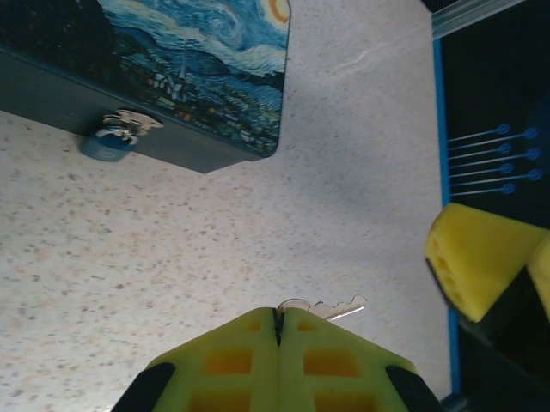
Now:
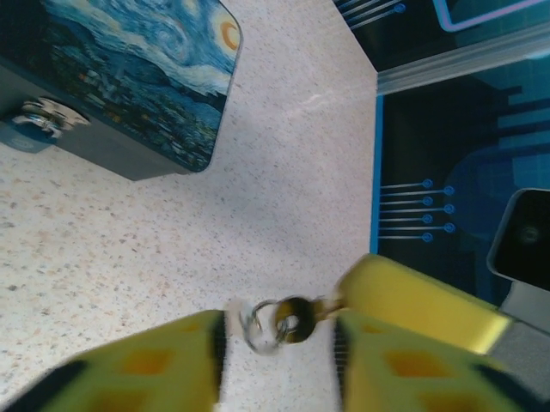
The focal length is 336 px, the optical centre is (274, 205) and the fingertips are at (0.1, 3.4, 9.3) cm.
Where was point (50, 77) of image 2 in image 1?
[123, 88]
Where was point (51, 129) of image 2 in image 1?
[130, 137]
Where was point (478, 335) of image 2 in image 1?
out of view
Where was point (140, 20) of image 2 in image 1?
[193, 12]
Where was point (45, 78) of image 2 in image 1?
[120, 90]
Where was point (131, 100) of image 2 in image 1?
[198, 96]
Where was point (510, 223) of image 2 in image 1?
out of view
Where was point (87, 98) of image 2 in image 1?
[158, 102]
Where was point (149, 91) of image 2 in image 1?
[212, 83]
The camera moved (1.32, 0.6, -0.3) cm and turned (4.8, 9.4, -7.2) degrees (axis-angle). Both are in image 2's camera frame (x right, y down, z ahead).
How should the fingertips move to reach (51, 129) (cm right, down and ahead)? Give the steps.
Same point in image 1: (130, 137)
Lens distortion: small, but the parallax is too slight for a reliable depth
Depth ≈ 18.0 cm
Right of the camera ≈ -12.1 cm
Down from the camera ≈ -4.2 cm
From the fingertips = (right, down, depth) - fingertips = (-12.1, -4.2, 18.0) - (0.1, 3.4, 9.3) = (-12.2, -7.6, 8.7) cm
Between the fingers? no
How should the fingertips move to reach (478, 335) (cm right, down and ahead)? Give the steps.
Same point in image 1: out of view, so can't triangulate
Depth ≈ 8.3 cm
Right of the camera = (x - centre x) × depth / focal length = (478 - 274) × 8.3 / 336 = 5.0 cm
Down from the camera = (y - centre y) × depth / focal length = (335 - 205) × 8.3 / 336 = 3.2 cm
From the fingertips = (right, down, depth) - fingertips = (5.0, 3.2, 8.3) - (0.1, 3.4, 9.3) = (4.9, -0.2, -1.0) cm
Between the fingers? maybe
